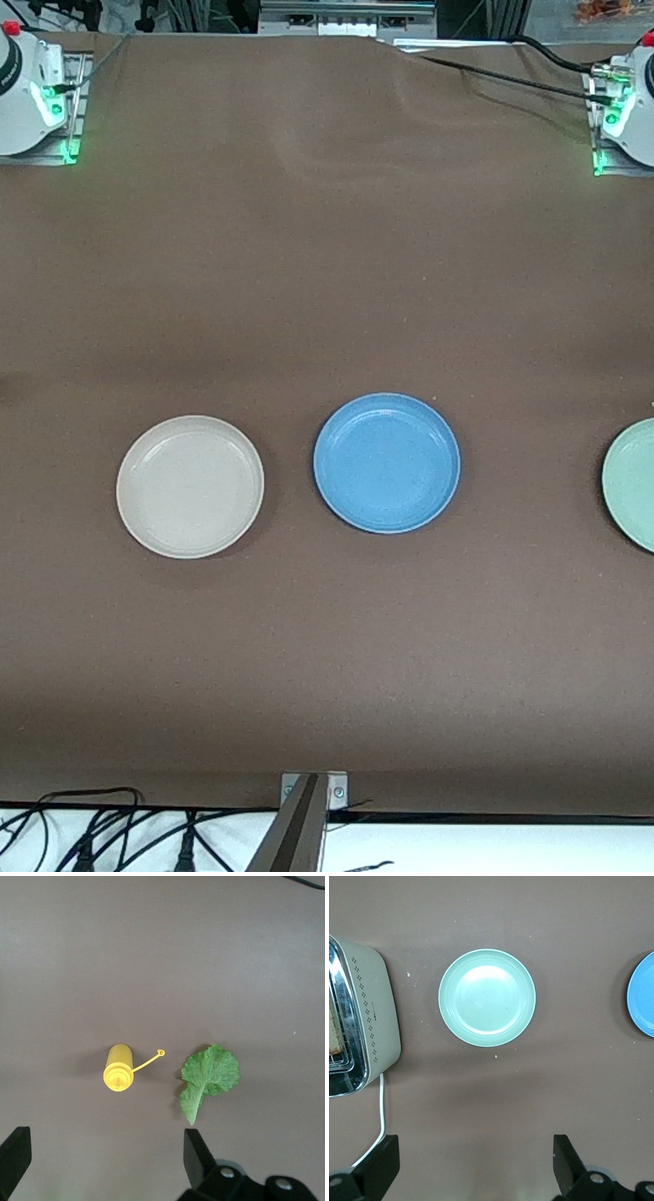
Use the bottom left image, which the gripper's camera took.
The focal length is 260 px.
When the yellow squeeze bottle at column 118, row 1068 and the ruffled green lettuce leaf at column 210, row 1074 are compared by distance to the fingertips, the closer is the yellow squeeze bottle.
